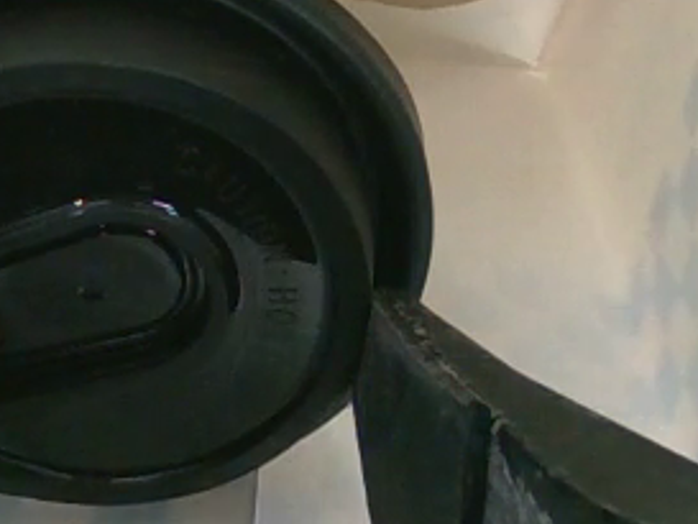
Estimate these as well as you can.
- In this picture, how far from the camera is the surface at (233, 338)?
A: 14.1 cm
B: 6.1 cm
C: 9.2 cm
D: 4.0 cm
- A
- Estimate how far from the lens the surface at (443, 497) is.
A: 35.0 cm
B: 10.9 cm
C: 19.6 cm
D: 62.7 cm
- B
- Estimate the camera's range to the surface at (62, 348).
A: 9.0 cm
B: 14.2 cm
- B
- Give me the range from the camera to the surface at (57, 471).
A: 14.9 cm
B: 4.2 cm
C: 7.9 cm
- A
